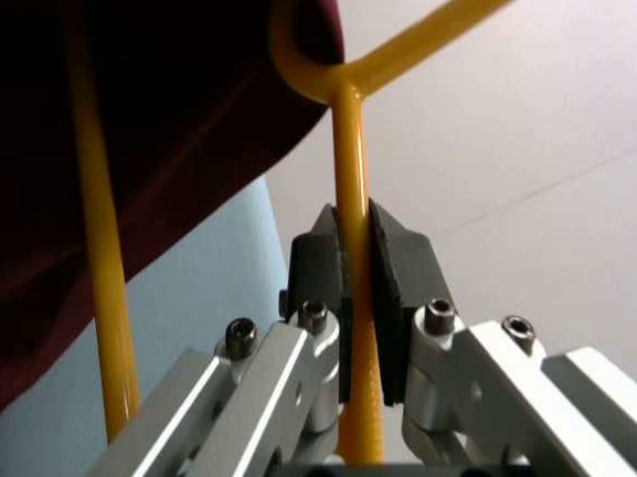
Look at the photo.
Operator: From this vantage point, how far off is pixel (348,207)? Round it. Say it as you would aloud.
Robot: Thirteen centimetres
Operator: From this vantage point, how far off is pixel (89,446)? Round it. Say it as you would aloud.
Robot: Thirty-seven centimetres
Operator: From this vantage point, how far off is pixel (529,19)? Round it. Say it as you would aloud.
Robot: Eighty-two centimetres
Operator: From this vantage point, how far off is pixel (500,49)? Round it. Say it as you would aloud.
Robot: Eighty-six centimetres
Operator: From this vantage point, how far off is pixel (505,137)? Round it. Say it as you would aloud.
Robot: Seventy-seven centimetres
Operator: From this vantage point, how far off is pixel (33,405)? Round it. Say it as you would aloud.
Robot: Thirty-nine centimetres
